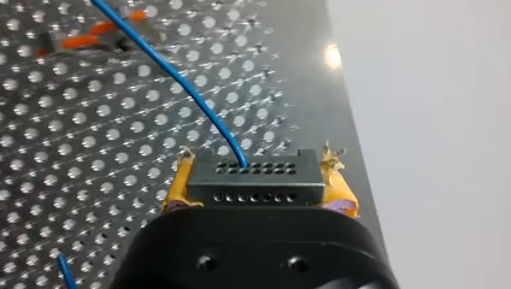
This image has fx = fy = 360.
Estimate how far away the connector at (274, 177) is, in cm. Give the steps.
True size ≈ 4.4 cm
Edges: (188, 178), (322, 177)
Apparent size = √((322 - 188)² + (178 - 177)²) = 134 px
Depth = focal length · true size / apparent size = 360 · 4.4 / 134 = 11.8 cm
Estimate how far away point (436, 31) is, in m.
0.304
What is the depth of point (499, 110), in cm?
32.0
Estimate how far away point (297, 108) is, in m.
0.296
